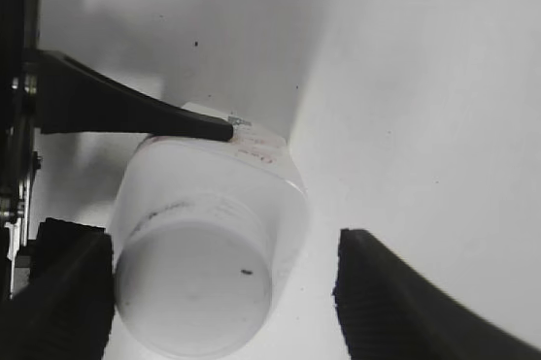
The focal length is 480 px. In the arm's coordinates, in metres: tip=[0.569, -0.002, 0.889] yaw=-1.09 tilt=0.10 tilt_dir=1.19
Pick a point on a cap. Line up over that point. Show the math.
Cap: at (193, 289)
Spot straight below the gripper: (227, 266)
Gap right in the image ≈ -0.009 m
Gap up in the image ≈ -0.004 m
Image right, in the arm's axes = (cos(yaw), sin(yaw)) = (cos(-1.09), sin(-1.09)) = (0.462, -0.887)
Image up, in the arm's axes = (-sin(yaw), cos(yaw)) = (0.887, 0.462)
Move = gap right × image right + gap up × image up = -0.009 × (0.462, -0.887) + (-0.004) × (0.887, 0.462) = (-0.008, 0.006) m
Goal = tip + move = (0.569, -0.002) + (-0.008, 0.006) = (0.561, 0.004) m
Distance to move = √((-0.008)² + 0.006²) = 0.010 m
Lined up to begin with (within 0.02 m)? 0.010 < 0.02, so yes
